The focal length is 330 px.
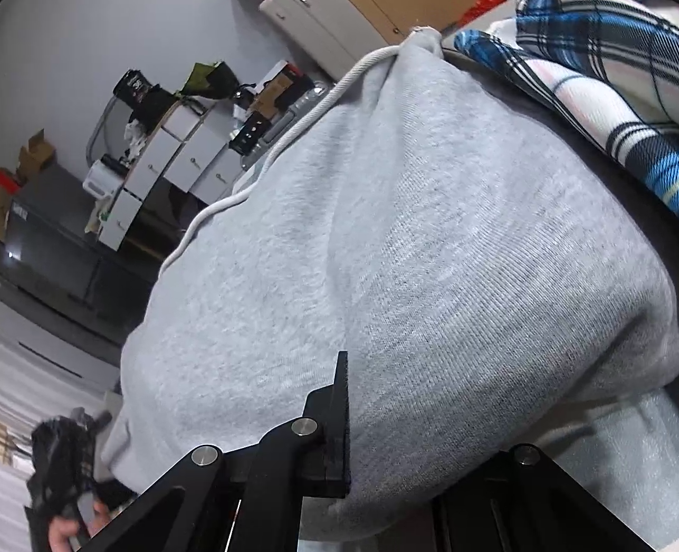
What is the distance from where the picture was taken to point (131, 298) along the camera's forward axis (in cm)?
174.2

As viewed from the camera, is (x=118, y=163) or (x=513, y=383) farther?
(x=118, y=163)

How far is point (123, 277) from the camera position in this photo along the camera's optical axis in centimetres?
162.6

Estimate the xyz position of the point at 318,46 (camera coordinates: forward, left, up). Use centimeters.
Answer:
(106.4, 10.0, 90.9)

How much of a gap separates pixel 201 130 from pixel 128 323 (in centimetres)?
140.9

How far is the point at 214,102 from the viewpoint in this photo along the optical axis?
4.605ft

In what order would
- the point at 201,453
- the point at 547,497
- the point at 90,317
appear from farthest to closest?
the point at 90,317, the point at 201,453, the point at 547,497

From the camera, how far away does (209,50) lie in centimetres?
133.2

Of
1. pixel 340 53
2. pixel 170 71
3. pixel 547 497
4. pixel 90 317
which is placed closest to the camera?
pixel 547 497

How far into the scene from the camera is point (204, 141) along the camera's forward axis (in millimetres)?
1280

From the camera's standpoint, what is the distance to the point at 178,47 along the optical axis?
1.269 metres

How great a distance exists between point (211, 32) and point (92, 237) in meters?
1.297

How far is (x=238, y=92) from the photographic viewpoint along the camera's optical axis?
1.336 meters

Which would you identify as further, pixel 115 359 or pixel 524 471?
pixel 115 359

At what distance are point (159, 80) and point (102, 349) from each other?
202.1 centimetres

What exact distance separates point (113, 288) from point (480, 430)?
214.7 cm

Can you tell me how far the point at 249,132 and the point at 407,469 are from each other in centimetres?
123.2

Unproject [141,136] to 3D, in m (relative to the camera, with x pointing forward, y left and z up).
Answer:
(1.266, 0.977, 0.669)

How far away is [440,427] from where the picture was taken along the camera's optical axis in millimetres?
63

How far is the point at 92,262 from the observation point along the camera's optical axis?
4.920ft

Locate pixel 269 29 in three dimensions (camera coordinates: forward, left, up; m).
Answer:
(1.322, 0.396, 1.285)

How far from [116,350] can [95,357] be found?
10.55 inches
